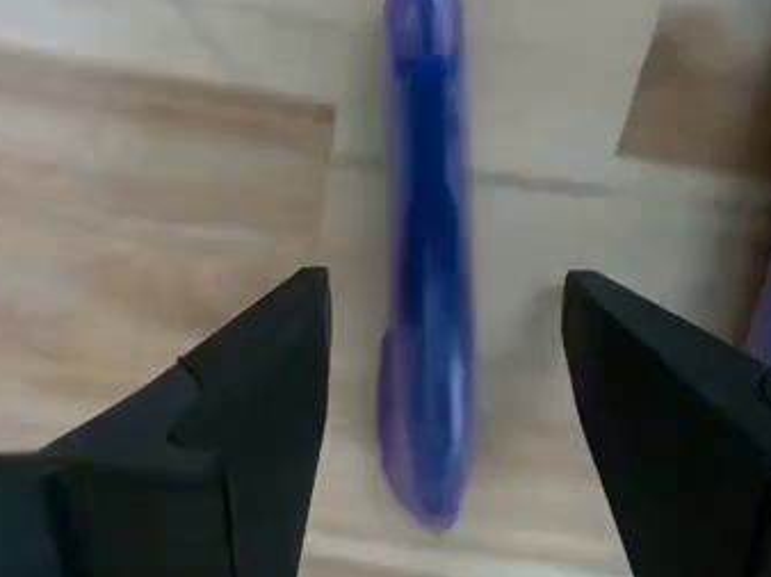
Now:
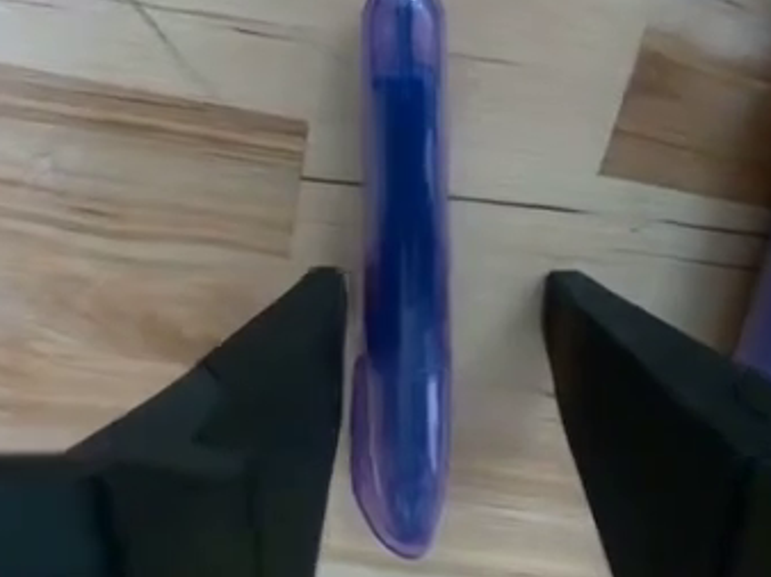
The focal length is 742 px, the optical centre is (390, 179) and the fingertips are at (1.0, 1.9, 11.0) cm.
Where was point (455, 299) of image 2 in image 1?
[478, 279]
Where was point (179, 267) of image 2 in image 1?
[213, 248]
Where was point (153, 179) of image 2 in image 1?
[188, 162]
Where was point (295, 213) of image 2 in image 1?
[323, 194]
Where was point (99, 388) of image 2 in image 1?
[139, 364]
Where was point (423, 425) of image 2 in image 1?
[446, 405]
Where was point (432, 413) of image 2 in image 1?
[455, 394]
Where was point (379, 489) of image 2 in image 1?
[405, 457]
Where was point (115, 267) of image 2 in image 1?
[152, 248]
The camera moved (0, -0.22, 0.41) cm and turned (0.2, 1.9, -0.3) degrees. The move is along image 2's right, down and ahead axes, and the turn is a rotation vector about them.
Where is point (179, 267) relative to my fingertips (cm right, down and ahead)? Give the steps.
Match in image 1: (213, 248)
Lens distortion: small, but the shift is too small to rely on once the turn is undone
Estimated depth ≈ 9.8 cm
Right of the camera = (x - centre x) · depth / focal length = (179 - 390) · 9.8 / 742 = -2.8 cm
Down from the camera = (y - centre y) · depth / focal length = (267 - 179) · 9.8 / 742 = 1.2 cm
From the fingertips = (right, down, depth) - fingertips = (-2.8, 1.2, 9.8) - (1.0, 1.9, 11.0) = (-3.8, -0.7, -1.2) cm
Between the fingers? maybe
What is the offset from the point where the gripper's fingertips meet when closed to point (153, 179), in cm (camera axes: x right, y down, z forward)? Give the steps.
Match in image 1: (188, 162)
Lens distortion: small
Without the rotation = (188, 162) rotated by (-0.2, -1.9, 0.3) degrees = (161, 163)
Shift in y = 163 - 179 = -16 px
Pixels from centre = 163 - 179 = -16 px
Depth = (focal length · move down - pixels from centre · move ahead) / shift = (742 · (-0.22) - (-16) · 0.41) / (-16) = (-163.24 - (-6.56)) / (-16) = -156.68 / (-16) = 9.8 cm
Right of the camera = (x - centre x) · depth / focal length = (153 - 390) · 9.8 / 742 = -3.1 cm
Down from the camera = (y - centre y) · depth / focal length = (179 - 179) · 9.8 / 742 = 0.0 cm
From the fingertips = (right, down, depth) - fingertips = (-3.1, 0.0, 9.8) - (1.0, 1.9, 11.0) = (-4.1, -1.9, -1.2) cm
Between the fingers? no
